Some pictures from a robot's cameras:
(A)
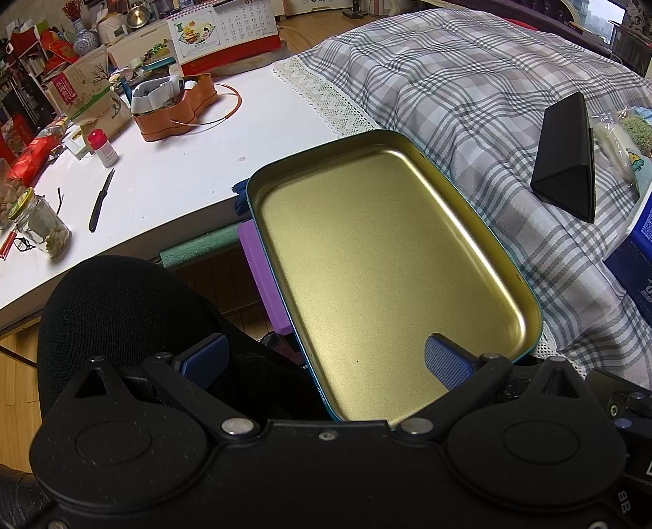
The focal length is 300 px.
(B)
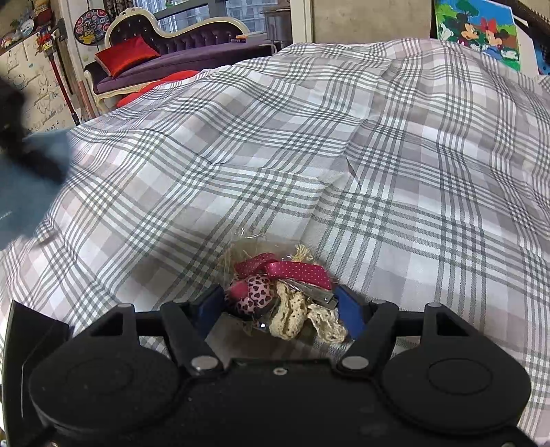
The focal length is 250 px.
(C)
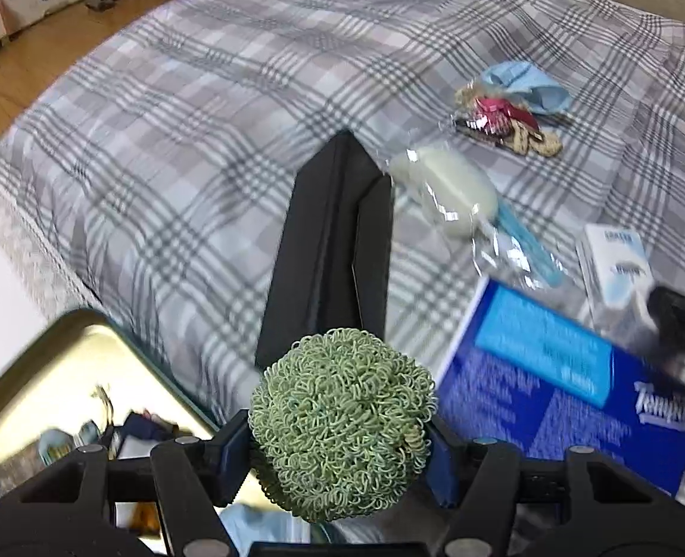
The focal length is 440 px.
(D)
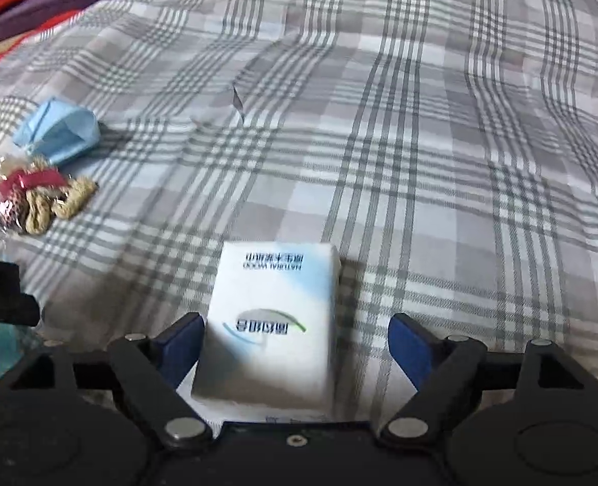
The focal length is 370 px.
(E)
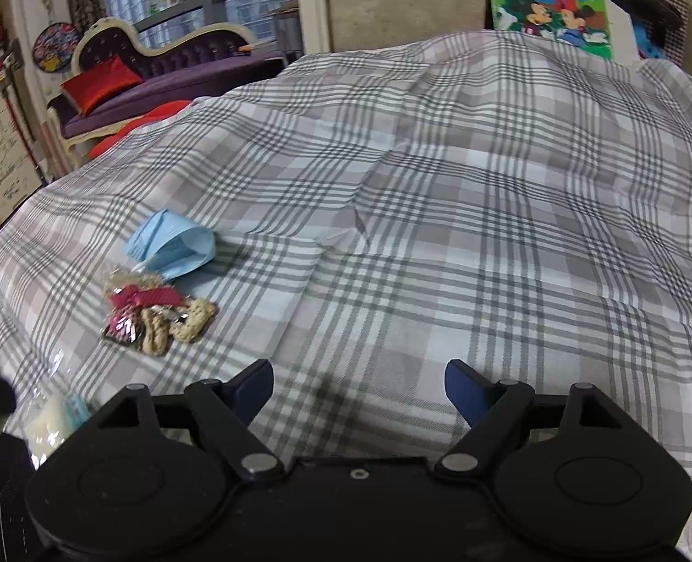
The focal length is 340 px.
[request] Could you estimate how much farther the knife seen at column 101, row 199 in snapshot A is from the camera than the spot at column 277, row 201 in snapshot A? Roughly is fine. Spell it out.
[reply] Seventy-four millimetres
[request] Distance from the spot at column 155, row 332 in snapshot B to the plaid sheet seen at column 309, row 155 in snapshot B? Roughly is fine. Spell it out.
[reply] Two hundred forty-five millimetres
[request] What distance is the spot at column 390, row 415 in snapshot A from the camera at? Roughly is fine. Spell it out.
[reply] Two hundred fourteen millimetres
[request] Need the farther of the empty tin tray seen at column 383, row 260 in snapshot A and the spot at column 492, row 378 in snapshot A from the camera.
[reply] The empty tin tray seen at column 383, row 260 in snapshot A
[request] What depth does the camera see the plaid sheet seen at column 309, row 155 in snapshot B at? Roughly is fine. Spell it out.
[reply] Two hundred eighty millimetres
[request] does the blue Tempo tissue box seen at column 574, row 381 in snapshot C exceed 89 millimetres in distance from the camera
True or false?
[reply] True
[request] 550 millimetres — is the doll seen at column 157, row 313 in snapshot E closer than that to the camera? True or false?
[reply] True
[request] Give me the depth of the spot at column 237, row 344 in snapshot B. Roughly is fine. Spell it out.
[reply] One hundred fifty-one millimetres
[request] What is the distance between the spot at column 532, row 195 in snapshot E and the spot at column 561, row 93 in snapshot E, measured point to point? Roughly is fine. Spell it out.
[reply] One hundred fifty-five millimetres
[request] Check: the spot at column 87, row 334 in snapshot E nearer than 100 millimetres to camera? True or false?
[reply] False
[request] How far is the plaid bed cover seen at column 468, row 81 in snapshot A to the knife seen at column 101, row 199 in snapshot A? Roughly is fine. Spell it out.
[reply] Five hundred ninety-nine millimetres
